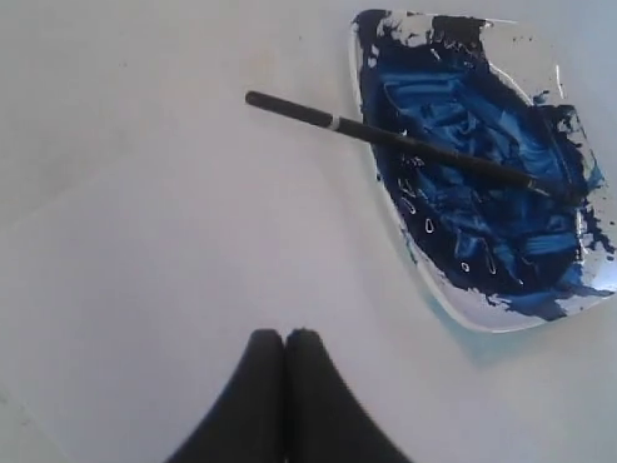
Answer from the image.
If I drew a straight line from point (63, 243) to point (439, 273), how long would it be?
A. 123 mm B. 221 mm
B. 221 mm
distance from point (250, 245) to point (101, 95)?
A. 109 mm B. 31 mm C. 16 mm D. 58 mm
A. 109 mm
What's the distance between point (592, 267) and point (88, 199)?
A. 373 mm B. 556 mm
A. 373 mm
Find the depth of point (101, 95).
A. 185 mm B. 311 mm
B. 311 mm
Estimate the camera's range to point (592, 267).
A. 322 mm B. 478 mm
B. 478 mm
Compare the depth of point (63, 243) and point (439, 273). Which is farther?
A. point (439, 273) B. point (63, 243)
A. point (439, 273)
